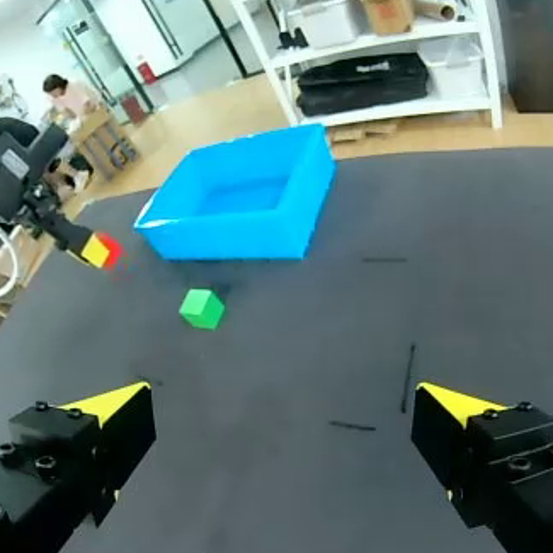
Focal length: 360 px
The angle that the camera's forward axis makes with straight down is 46°.
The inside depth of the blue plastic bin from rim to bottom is 70 millimetres.
